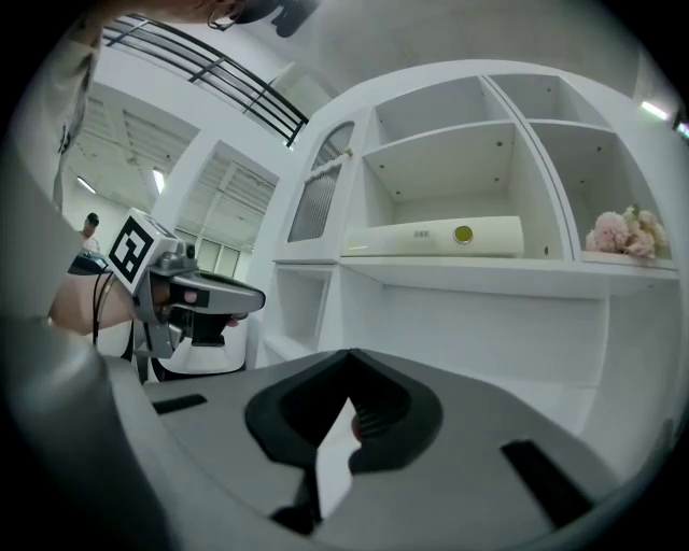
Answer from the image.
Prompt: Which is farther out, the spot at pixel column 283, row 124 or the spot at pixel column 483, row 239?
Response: spot at pixel column 283, row 124

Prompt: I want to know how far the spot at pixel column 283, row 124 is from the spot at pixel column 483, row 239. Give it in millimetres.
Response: 2741

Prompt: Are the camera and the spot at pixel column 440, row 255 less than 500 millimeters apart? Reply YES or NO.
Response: YES

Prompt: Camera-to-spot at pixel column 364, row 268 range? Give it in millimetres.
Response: 336

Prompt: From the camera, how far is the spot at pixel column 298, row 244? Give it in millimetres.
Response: 430

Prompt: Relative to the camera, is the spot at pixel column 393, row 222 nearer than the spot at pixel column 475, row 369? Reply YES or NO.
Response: NO

